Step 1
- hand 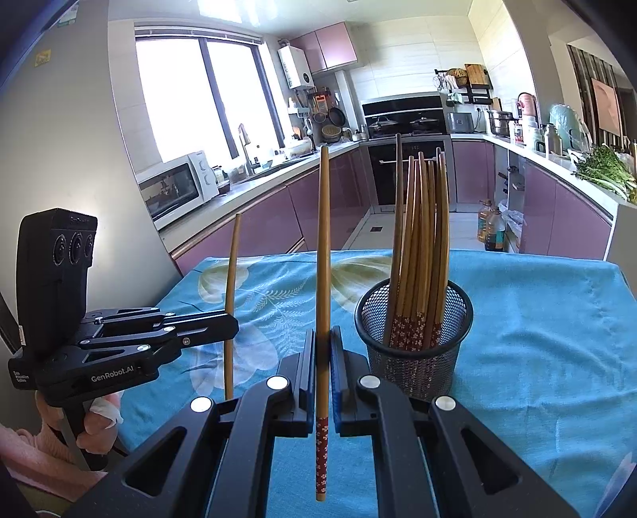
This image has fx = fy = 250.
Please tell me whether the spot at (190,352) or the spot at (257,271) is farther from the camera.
The spot at (257,271).

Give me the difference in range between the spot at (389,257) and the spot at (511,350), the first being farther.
0.192 m.

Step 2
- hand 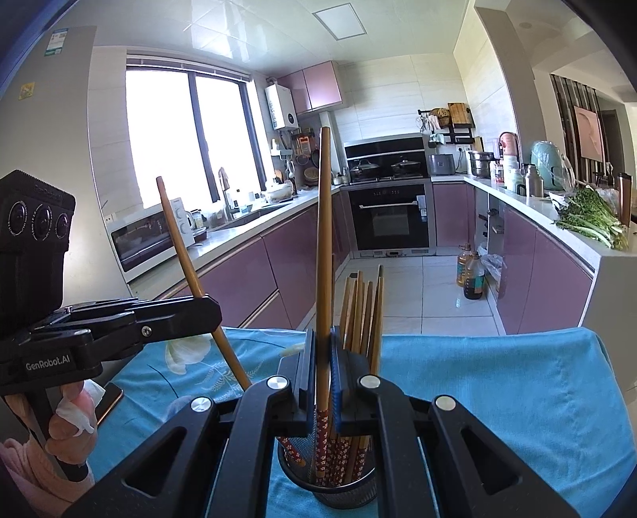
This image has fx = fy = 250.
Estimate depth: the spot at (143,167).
1.131 m.

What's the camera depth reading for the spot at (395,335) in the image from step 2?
0.368 m.

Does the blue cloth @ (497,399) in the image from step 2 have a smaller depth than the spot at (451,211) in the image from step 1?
Yes.

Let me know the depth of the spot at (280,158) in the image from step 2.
2.264 m.

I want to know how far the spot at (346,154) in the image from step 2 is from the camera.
2.555 m.

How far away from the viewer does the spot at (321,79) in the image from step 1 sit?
2.228 m.

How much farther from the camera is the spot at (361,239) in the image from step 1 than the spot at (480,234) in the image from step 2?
0.480 m.

